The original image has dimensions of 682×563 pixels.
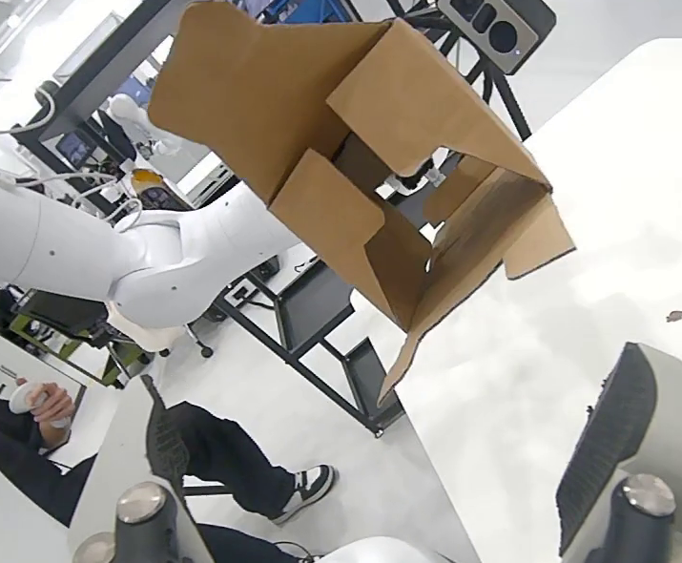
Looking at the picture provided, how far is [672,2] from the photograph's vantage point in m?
1.532

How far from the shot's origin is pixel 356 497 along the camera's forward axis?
108.2 centimetres

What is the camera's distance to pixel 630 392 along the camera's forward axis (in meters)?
0.081

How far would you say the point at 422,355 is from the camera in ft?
1.695

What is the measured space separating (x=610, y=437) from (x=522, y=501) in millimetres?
298

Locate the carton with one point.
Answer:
(415,103)

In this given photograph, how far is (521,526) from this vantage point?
1.029 ft

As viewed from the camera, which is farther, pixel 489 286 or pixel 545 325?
pixel 489 286

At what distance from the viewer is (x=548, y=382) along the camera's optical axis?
1.253 ft

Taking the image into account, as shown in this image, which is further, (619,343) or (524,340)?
(524,340)

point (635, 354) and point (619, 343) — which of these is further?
point (619, 343)

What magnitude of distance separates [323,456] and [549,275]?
3.210ft

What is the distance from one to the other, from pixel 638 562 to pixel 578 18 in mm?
2422

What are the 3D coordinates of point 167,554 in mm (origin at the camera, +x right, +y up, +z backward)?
(-28, -44, -74)

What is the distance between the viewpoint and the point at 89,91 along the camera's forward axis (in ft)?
2.795

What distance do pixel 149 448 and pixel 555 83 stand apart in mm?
2003

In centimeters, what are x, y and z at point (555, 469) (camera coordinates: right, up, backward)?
(16.3, -14.6, -32.5)

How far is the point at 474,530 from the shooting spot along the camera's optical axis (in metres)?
0.336
